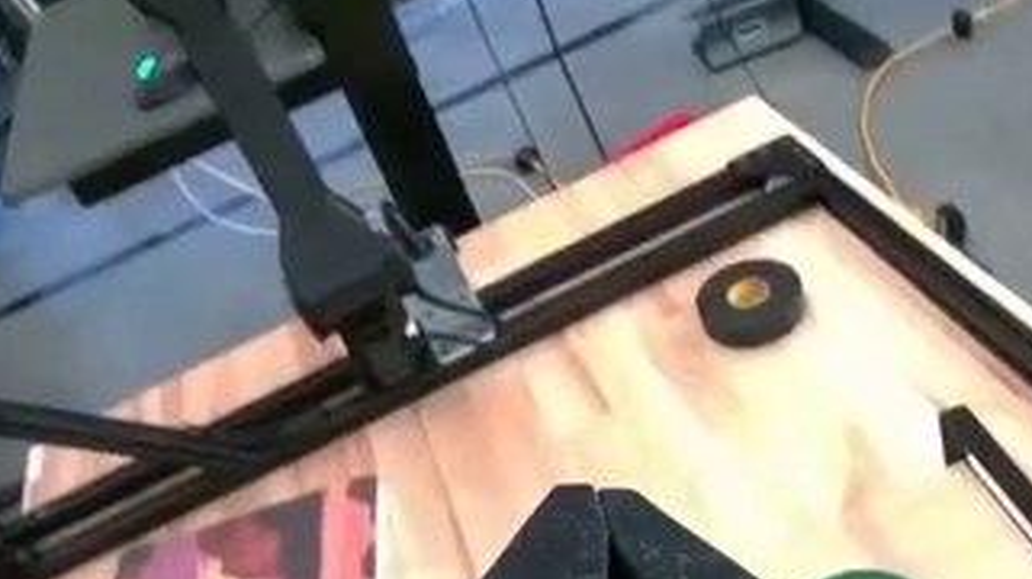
What is the depth value of the black tape roll at (750,300) (centimetres)? Roughly is fine. 77 centimeters
At what distance from the camera does the black bar at (348,20) appear (centimetres)? Roughly is fine. 104 centimeters
Width across the black tape roll at (750,300), please. Give it in centimetres. Roughly is fine. 8 centimeters
